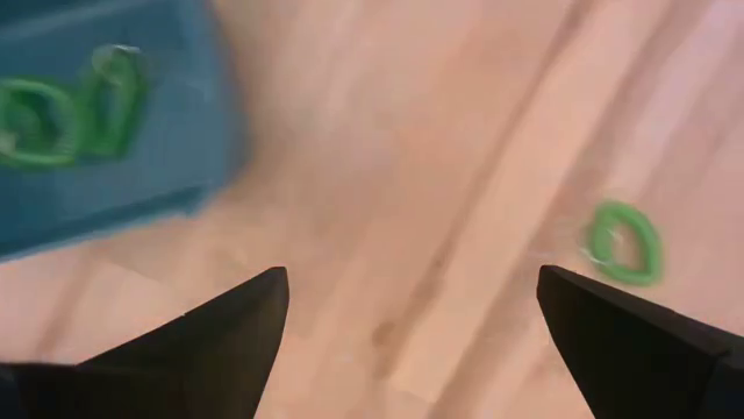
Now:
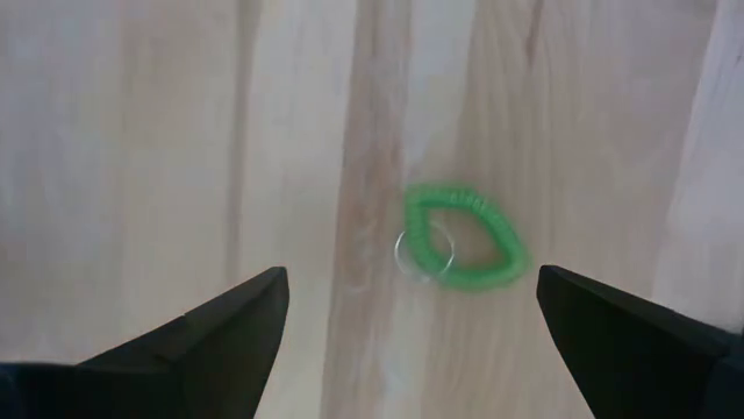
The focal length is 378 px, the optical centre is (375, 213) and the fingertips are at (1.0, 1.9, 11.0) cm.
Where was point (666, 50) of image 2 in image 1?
out of view
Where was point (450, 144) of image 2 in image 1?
[640, 185]
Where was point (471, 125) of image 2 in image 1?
[658, 178]
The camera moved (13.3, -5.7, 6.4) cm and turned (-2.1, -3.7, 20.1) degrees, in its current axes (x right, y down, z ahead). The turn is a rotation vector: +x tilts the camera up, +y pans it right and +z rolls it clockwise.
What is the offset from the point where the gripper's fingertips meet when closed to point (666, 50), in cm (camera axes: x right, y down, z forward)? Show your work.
Same point in image 1: out of view, so can't triangulate
Estimated depth ~ 15.0 cm
Right of the camera ~ 11.8 cm
Down from the camera ~ -6.5 cm
From the fingertips = (right, down, depth) - fingertips = (11.8, -6.5, 15.0) - (1.0, 1.9, 11.0) = (10.8, -8.4, 4.0) cm
Between the fingers? no
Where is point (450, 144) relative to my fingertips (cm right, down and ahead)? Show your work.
Same point in image 1: (640, 185)
Lens distortion: small
With the camera's turn undone = (640, 185) rotated by (2.1, 3.7, -20.1) degrees = (650, 71)
Shift in x = 650 - 450 = 200 px
Pixels from centre = 650 - 375 = 275 px
Depth = (focal length * move right - pixels from centre * move ahead) / shift = (378 * 13.3 - 275 * 6.4) / 200 = (5027.4 - 1760) / 200 = 3267.4 / 200 = 16.3 cm
Right of the camera = (x - centre x) * depth / focal length = (450 - 375) * 16.3 / 378 = 3.2 cm
Down from the camera = (y - centre y) * depth / focal length = (144 - 213) * 16.3 / 378 = -3.0 cm
From the fingertips = (right, down, depth) - fingertips = (3.2, -3.0, 16.3) - (1.0, 1.9, 11.0) = (2.2, -4.9, 5.3) cm
Between the fingers? no
